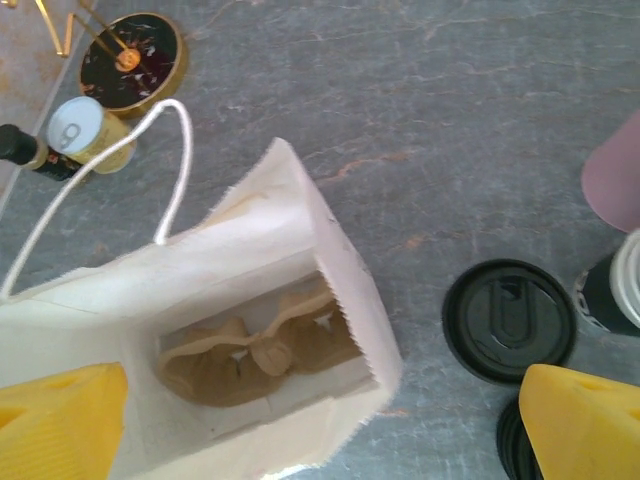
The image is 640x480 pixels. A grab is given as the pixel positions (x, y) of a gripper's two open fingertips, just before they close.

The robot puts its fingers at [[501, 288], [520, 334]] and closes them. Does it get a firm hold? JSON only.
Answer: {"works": false, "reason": "too_narrow"}

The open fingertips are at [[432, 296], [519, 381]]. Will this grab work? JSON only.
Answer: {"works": true}

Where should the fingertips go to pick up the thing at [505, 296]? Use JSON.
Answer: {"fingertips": [[484, 256], [539, 371]]}

